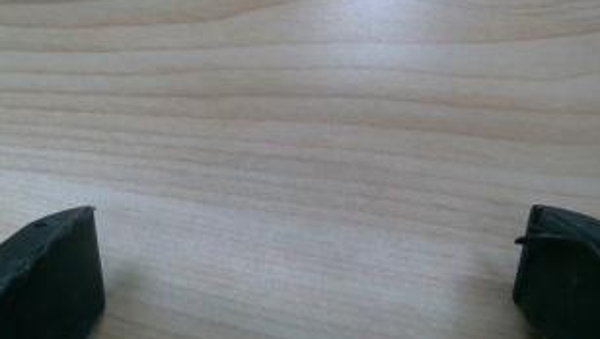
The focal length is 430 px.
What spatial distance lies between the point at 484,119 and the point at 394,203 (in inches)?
1.52

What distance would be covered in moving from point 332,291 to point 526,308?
41mm

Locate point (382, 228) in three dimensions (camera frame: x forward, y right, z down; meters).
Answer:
(0.105, 0.020, 0.015)

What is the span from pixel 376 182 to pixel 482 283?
1.35 inches

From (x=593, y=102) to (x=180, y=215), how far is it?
0.121m

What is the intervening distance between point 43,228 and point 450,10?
135 mm

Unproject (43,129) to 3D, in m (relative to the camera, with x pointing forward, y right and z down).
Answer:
(0.114, -0.072, -0.011)

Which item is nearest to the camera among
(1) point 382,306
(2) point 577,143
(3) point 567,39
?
(1) point 382,306

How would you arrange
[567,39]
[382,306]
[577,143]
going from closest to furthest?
1. [382,306]
2. [577,143]
3. [567,39]

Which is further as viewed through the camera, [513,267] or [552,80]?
[552,80]

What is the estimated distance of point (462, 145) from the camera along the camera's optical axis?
119 mm

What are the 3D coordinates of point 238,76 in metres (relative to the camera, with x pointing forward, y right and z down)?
(0.127, -0.018, -0.027)

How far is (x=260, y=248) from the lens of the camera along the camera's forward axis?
10.0cm

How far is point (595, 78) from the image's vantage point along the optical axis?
133 mm

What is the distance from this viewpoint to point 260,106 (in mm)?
122

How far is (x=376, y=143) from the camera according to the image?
0.117 m

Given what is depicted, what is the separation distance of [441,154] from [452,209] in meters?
0.016

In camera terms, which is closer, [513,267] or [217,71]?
[513,267]

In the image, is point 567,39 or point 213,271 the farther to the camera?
point 567,39

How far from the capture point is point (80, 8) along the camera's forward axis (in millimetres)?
139

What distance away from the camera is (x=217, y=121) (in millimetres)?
118

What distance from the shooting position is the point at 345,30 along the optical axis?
0.139 meters

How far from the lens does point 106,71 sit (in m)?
0.126
